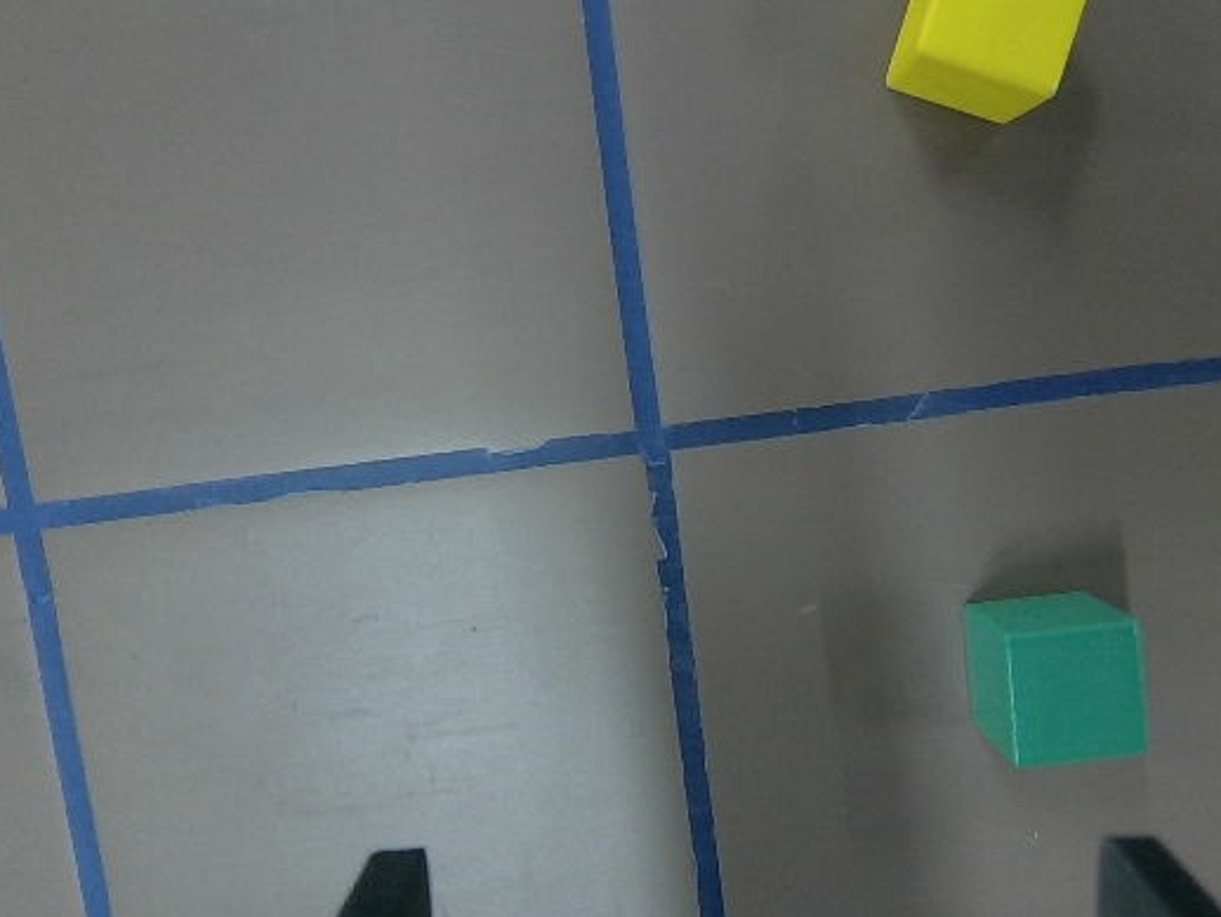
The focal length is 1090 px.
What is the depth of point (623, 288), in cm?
41.8
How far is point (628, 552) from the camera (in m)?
0.429
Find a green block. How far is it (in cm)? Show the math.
Position in the image: (1054, 661)
Endpoints: (968, 688), (1142, 670)
Size in pixels = √((1142 - 968)² + (688 - 670)²) = 175 px
Real size ≈ 6.6 cm
Distance = focal length × real size / size in pixels = 1090 × 6.6 / 175 = 41.1 cm
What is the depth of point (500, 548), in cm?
42.7
